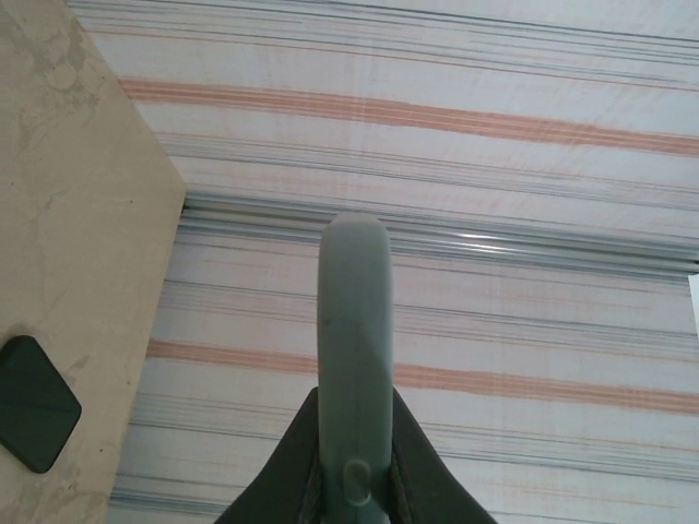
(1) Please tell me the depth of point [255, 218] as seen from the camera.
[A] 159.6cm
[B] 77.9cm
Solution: [B] 77.9cm
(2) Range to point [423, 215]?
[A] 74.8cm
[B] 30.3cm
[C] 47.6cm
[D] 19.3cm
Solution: [A] 74.8cm
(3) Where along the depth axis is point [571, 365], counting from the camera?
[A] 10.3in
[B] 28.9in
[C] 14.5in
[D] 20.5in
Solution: [B] 28.9in
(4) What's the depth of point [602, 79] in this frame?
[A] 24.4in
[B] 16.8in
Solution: [B] 16.8in
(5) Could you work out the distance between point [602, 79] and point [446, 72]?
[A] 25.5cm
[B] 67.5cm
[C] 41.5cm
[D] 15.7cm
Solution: [D] 15.7cm
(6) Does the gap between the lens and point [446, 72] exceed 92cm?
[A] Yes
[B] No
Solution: [B] No
